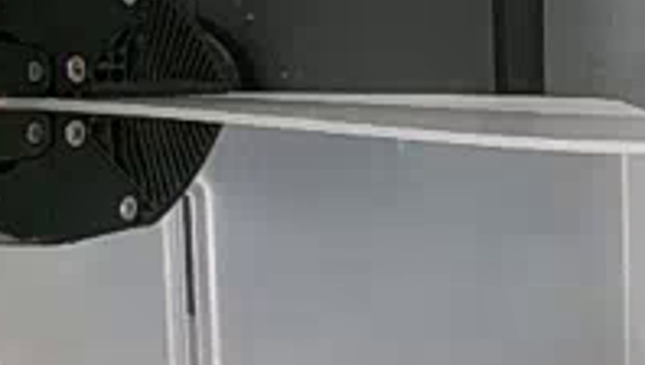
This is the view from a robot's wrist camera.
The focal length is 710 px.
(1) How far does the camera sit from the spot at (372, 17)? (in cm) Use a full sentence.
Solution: The spot at (372, 17) has a depth from the camera of 64.4 cm.
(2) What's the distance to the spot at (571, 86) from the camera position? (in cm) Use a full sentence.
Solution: The distance from the camera to the spot at (571, 86) is 93.2 cm.
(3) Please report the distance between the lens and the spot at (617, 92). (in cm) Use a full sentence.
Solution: In camera coordinates, the spot at (617, 92) has a depth of 91.0 cm.
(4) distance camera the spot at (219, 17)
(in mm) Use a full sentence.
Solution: The depth of the spot at (219, 17) is 710 mm.
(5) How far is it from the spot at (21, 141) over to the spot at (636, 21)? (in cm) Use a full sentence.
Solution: Taking depth into account, the spot at (21, 141) and the spot at (636, 21) are 88.0 cm apart.
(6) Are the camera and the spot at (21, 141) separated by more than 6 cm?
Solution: yep
